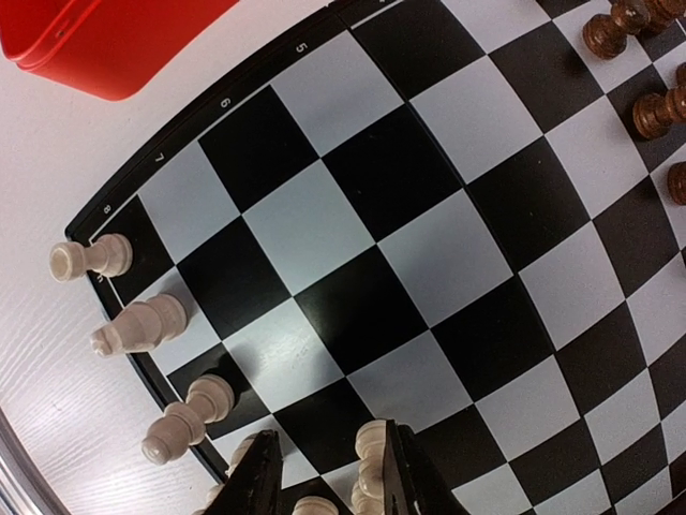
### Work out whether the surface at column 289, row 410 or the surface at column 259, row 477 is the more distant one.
The surface at column 289, row 410

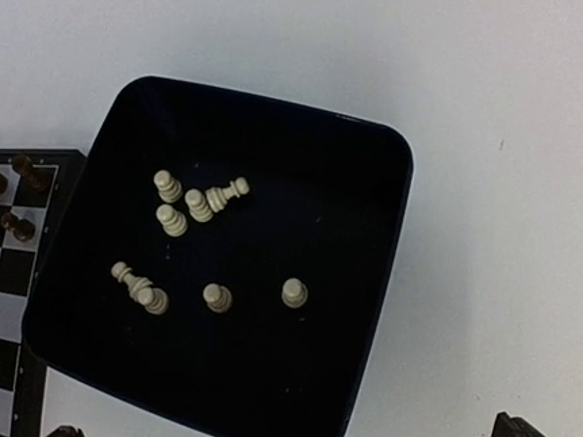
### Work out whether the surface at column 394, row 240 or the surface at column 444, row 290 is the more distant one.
The surface at column 444, row 290

